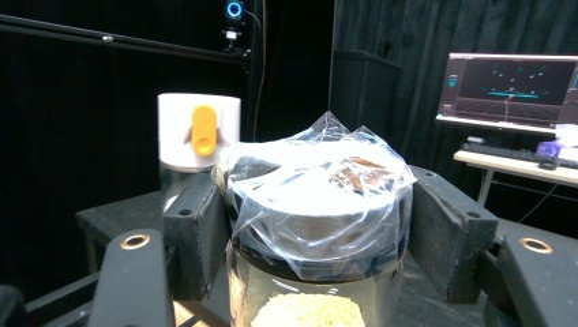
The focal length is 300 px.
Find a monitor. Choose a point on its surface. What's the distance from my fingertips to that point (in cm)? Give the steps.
Where the fingertips would meet: pixel (311, 186), depth: about 11.2 cm
Monitor: pixel (509, 91), depth: about 140.2 cm
Forward = object depth - fingertip depth = 140.2 - 11.2 = 129.0 cm
Right of the fingertips: about 105.0 cm
Down from the fingertips: about -35.6 cm
Straight-line distance = sqrt(forward^2 + right^2 + down^2) = sqrt(129.0^2 + 105.0^2 + (-35.6)^2) = 170.1 cm
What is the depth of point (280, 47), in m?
1.40
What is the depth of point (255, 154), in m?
0.08
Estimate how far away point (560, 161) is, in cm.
120.4
